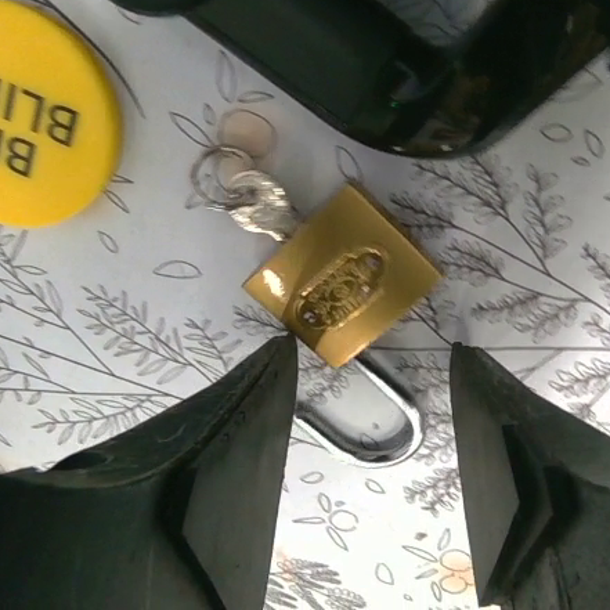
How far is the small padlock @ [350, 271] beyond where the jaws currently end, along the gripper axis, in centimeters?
about 0.7 centimeters
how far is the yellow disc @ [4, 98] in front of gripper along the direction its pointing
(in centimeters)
about 3.3 centimeters
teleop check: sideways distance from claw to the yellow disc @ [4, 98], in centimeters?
left 8.1 centimeters
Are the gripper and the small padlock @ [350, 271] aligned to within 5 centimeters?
yes
